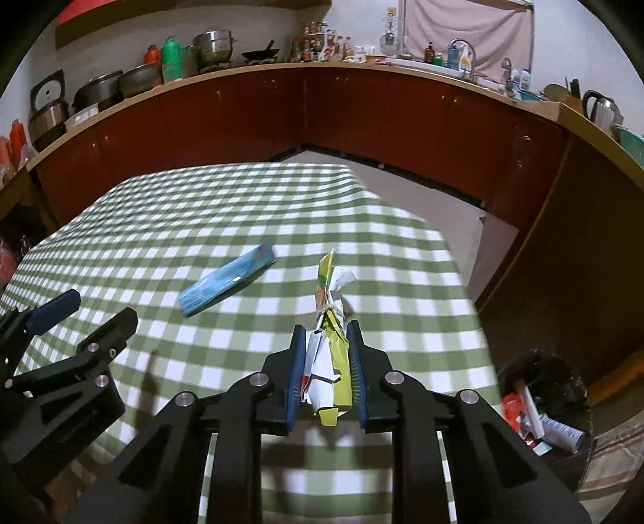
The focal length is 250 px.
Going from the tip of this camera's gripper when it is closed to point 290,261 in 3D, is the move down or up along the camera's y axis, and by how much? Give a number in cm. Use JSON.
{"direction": "up", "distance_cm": 4.5}

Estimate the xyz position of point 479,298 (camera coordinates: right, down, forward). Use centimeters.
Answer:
(40.0, 6.8, 55.3)

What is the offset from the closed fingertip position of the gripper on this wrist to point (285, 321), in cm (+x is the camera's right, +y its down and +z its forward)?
(-2.9, -0.3, 3.6)

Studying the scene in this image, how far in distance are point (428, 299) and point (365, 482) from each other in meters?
0.133

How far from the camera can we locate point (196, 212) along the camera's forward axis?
28.2 centimetres

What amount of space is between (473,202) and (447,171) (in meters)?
0.278

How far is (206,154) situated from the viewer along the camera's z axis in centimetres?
116.5

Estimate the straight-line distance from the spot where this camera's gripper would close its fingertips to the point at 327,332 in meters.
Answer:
0.017

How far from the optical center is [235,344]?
153mm

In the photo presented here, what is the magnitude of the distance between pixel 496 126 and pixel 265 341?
1547 mm

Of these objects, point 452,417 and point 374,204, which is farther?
point 374,204

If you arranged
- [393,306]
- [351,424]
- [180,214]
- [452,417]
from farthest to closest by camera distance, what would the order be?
[180,214] → [393,306] → [351,424] → [452,417]

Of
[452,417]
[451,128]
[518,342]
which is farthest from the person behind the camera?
[451,128]

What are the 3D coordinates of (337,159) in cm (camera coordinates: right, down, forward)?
(8.8, -86.1, 175.7)

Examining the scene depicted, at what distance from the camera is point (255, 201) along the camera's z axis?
0.976 ft

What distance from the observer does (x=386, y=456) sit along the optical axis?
102 mm

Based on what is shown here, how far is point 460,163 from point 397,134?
44.4cm

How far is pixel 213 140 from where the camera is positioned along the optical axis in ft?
3.775

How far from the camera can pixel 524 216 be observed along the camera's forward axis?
382mm

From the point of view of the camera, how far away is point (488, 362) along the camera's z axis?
5.38 inches

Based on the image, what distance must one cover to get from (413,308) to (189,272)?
0.187m

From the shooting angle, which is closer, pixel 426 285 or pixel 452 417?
pixel 452 417

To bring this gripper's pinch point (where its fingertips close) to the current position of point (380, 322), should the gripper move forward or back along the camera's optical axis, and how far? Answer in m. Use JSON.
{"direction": "forward", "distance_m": 0.030}

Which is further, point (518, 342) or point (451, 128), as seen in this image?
point (451, 128)

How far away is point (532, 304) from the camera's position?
0.435 m

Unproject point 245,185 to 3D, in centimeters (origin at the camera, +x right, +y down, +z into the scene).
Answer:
(-11.9, -12.7, 33.4)

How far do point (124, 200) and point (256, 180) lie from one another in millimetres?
275
